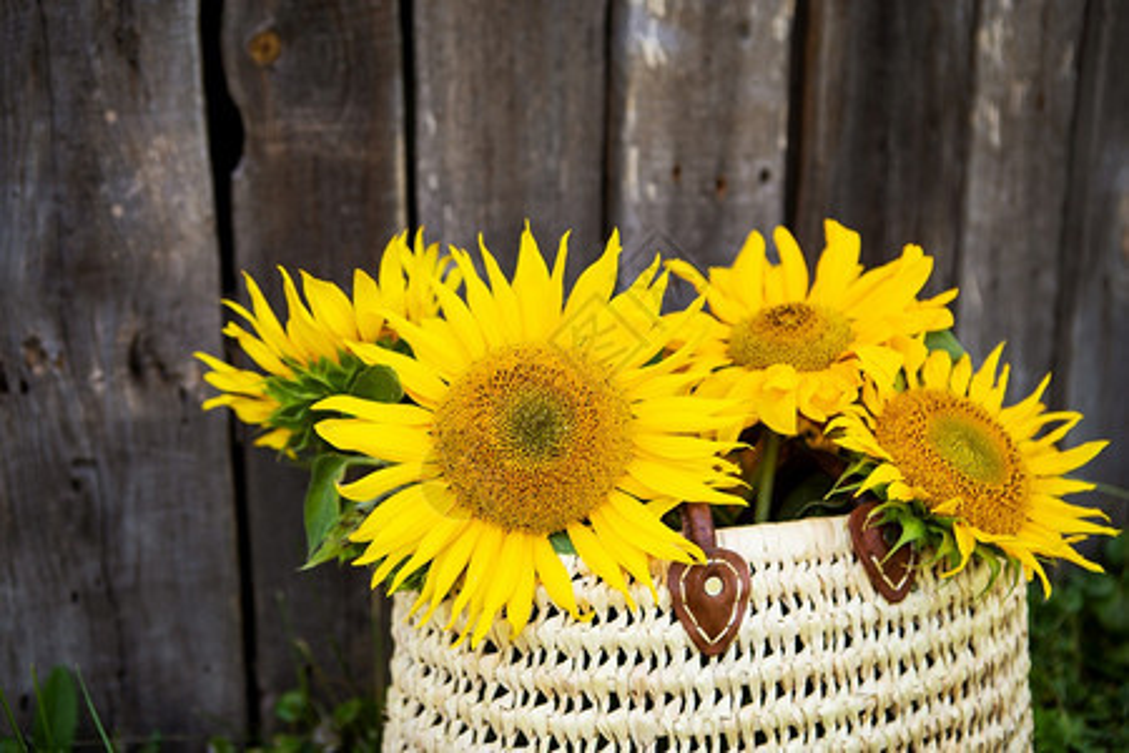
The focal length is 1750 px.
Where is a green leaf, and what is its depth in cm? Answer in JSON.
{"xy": [322, 498], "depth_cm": 89.4}
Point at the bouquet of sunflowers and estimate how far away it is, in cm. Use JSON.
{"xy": [636, 417], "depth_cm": 85.7}
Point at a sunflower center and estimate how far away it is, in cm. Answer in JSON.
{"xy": [533, 437], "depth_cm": 83.8}
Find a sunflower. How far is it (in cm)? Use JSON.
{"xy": [533, 440], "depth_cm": 83.8}
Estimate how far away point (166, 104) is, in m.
1.097
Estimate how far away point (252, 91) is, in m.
1.113
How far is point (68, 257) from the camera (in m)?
1.107
